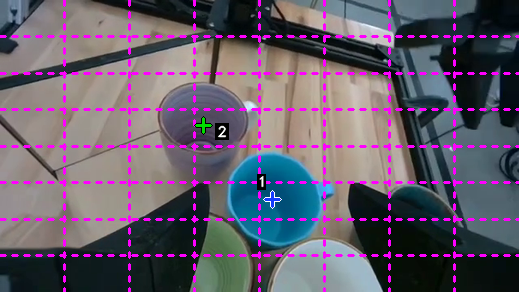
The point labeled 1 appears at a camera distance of 12.8 inches.
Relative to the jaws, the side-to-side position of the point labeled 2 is 3.1 inches to the left.
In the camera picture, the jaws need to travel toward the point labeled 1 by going down.
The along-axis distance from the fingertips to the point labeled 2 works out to 8.6 inches.
